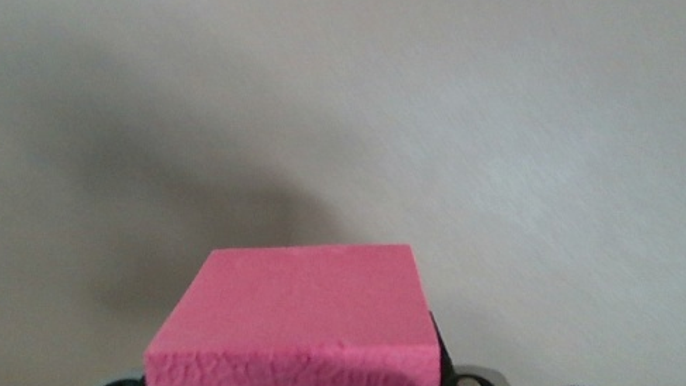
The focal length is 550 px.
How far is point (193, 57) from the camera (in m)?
0.244
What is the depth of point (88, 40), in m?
0.244
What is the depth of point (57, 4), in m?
0.244
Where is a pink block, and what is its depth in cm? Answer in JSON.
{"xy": [293, 359], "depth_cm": 10.9}
